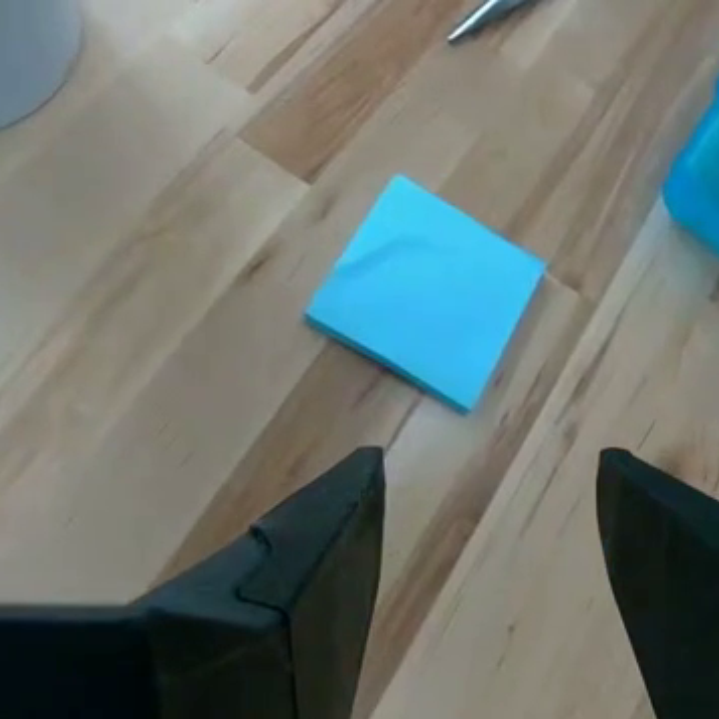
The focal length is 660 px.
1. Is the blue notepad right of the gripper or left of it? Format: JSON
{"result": "left"}
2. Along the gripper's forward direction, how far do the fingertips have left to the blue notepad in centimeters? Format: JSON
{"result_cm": 16.5}
